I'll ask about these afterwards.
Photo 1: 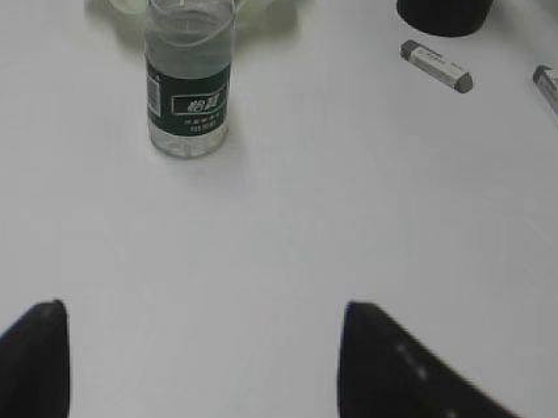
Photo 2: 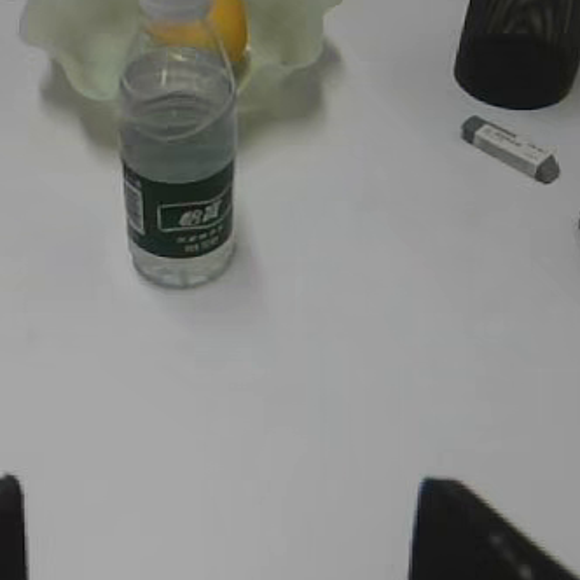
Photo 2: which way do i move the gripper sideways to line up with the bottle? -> Left.
